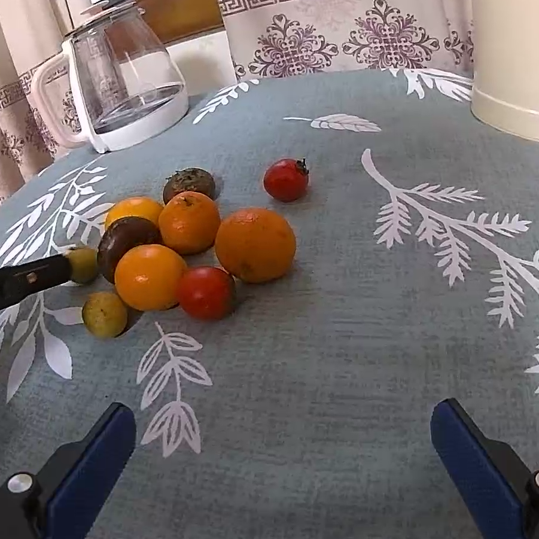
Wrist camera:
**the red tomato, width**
2.9 cm

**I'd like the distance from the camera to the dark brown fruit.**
19.6 cm

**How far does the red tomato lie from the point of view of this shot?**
17.2 cm

